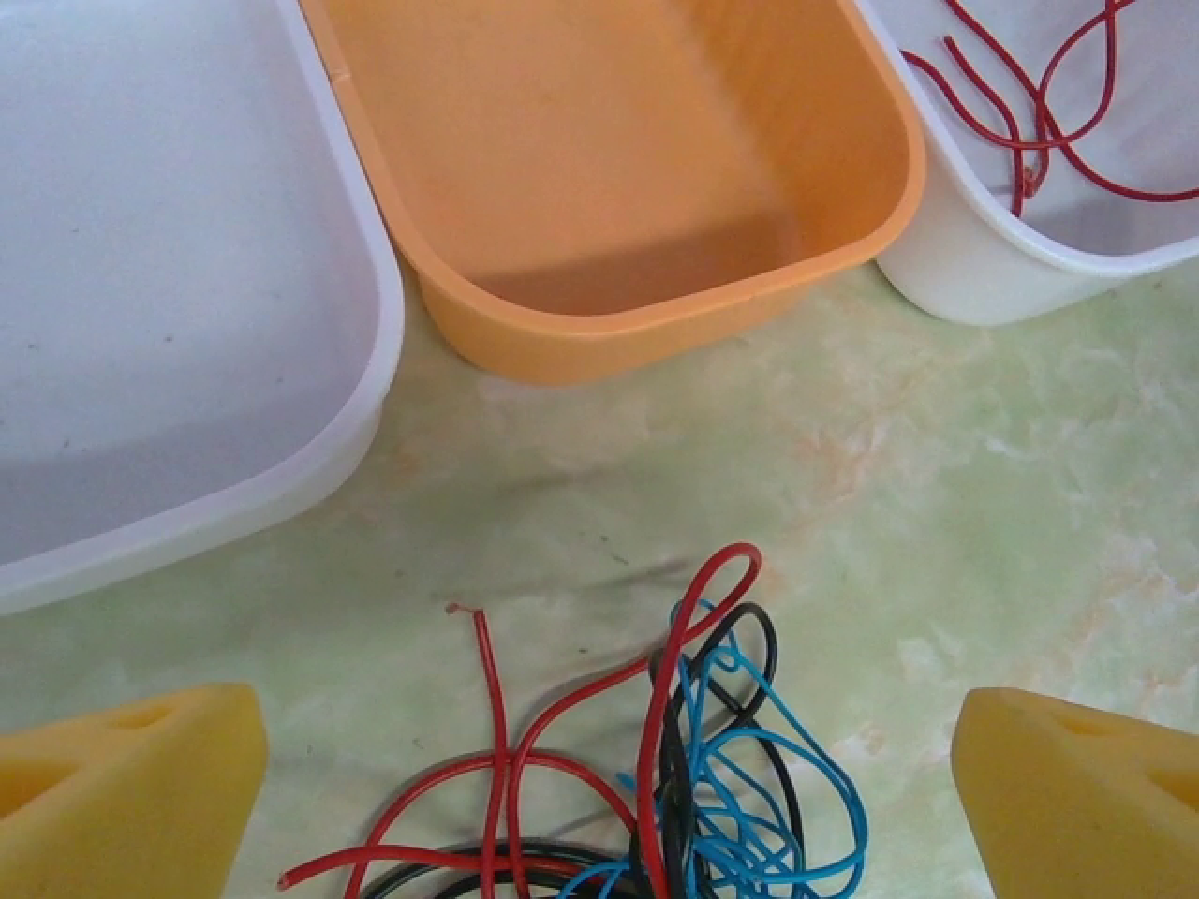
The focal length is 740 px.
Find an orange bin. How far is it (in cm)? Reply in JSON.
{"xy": [613, 182], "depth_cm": 27.1}
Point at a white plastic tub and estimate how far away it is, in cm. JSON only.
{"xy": [201, 300], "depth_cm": 22.8}
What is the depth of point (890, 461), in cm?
26.1
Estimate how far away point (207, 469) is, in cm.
21.3
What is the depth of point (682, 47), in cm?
29.5
